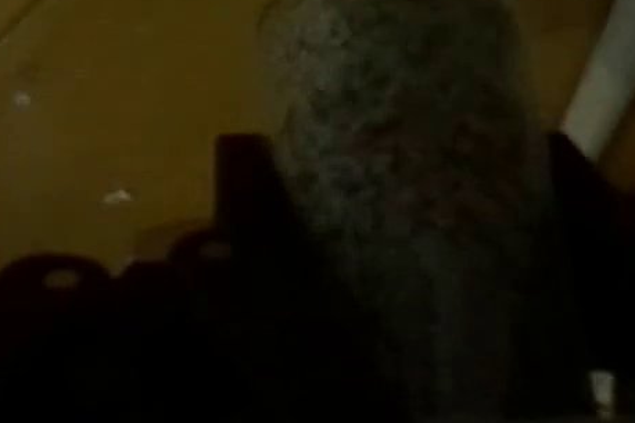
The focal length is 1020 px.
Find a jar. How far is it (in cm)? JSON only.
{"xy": [394, 99], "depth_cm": 14.0}
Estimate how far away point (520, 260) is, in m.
0.131
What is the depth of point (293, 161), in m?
0.145
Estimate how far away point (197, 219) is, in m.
0.320
